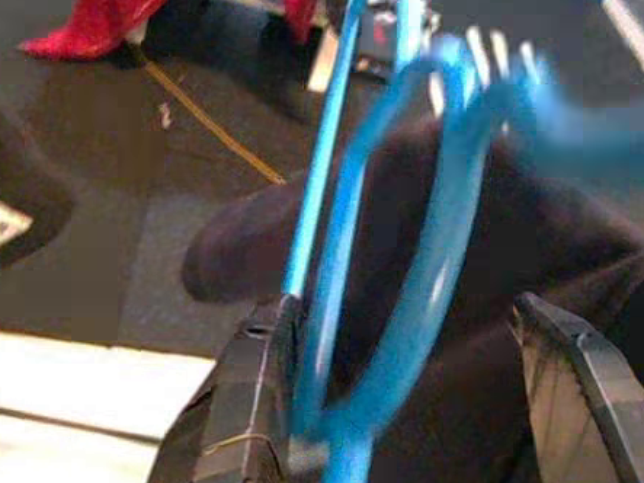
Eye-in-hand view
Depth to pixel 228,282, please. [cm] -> 34.0cm
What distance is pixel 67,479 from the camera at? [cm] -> 78.6cm
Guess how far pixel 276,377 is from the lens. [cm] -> 8.2cm
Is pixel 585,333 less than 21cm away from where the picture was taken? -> Yes
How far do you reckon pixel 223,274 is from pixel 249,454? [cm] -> 27.5cm
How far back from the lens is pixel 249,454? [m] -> 0.069m
